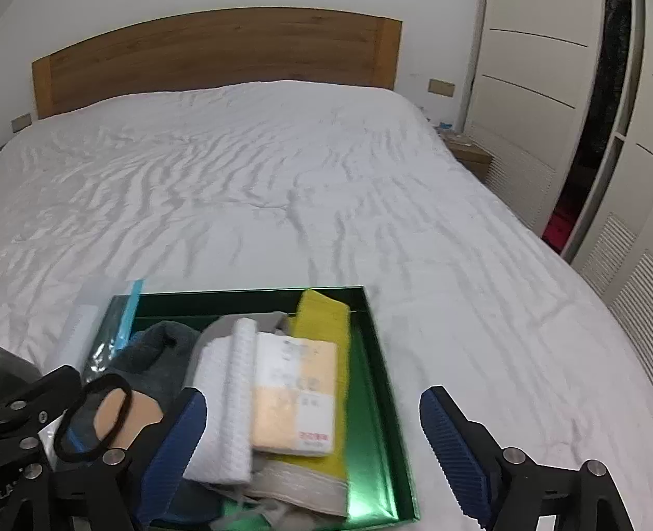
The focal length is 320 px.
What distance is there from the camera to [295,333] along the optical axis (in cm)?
27.4

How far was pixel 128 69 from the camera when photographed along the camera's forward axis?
1.06 meters

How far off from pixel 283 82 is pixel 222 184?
684 mm

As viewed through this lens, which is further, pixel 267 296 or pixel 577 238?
pixel 577 238

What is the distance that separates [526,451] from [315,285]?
28.4 centimetres

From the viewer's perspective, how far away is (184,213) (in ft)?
1.56

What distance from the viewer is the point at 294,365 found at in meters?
0.20

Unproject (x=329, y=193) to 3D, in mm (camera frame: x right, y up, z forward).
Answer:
(7, 127, 560)

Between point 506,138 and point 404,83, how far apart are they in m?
0.56

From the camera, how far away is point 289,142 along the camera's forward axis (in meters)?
0.77

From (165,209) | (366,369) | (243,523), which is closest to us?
(243,523)

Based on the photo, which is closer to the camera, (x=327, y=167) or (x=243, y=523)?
(x=243, y=523)

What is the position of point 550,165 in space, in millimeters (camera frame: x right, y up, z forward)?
(918, 443, 1057)

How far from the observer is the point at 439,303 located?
0.36 m

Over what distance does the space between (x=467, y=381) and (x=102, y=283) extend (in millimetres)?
397

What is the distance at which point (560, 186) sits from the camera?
1027 millimetres

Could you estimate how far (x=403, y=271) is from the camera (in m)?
0.40

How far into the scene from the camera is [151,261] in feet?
1.23

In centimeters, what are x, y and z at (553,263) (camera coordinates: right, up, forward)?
(39.1, 1.8, 46.1)

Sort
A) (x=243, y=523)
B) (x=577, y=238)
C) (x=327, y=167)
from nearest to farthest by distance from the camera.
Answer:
1. (x=243, y=523)
2. (x=327, y=167)
3. (x=577, y=238)

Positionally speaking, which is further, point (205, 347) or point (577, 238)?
point (577, 238)

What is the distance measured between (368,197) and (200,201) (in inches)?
11.34

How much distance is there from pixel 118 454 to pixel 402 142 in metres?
0.89
